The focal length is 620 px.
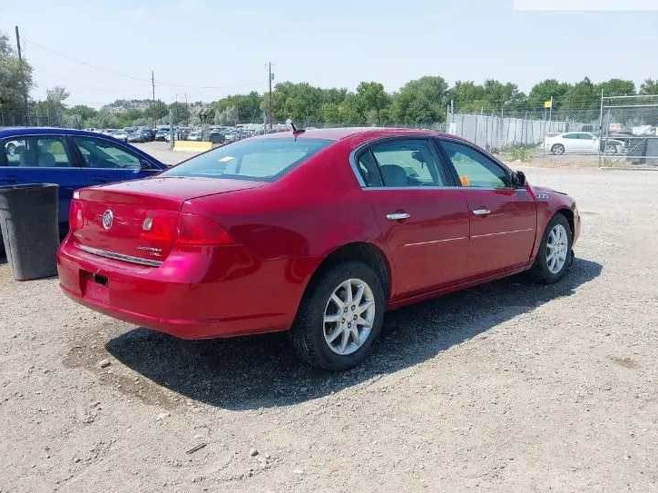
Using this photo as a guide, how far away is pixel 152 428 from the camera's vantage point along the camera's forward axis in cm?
339

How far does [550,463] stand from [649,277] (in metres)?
4.28

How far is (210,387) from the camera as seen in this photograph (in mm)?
3896

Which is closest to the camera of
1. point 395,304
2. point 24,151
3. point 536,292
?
point 395,304

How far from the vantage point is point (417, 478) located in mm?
2884

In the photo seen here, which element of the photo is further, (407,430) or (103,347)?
(103,347)

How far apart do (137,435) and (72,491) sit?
512 mm

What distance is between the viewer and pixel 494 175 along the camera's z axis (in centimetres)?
551

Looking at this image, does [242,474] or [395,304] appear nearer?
[242,474]

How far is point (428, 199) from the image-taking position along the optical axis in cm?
464

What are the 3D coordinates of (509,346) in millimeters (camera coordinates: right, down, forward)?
(1334, 737, 4529)

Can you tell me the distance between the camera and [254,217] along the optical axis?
356 cm

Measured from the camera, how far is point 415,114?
73657 mm

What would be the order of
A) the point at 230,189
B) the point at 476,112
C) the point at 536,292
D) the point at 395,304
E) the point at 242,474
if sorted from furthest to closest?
the point at 476,112
the point at 536,292
the point at 395,304
the point at 230,189
the point at 242,474

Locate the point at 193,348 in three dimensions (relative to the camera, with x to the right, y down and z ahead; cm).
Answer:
(-98, 74, 451)

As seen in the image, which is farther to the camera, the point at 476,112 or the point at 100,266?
the point at 476,112

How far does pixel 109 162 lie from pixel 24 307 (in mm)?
3054

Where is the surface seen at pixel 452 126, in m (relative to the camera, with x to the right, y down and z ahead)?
(5.66, -5.49, 28.23)

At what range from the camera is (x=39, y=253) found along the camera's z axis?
6506 mm

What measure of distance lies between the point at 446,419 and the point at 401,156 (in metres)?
2.09

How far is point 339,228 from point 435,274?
3.72ft

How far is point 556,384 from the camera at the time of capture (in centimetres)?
387

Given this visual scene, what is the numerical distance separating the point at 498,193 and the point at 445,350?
1.63 m
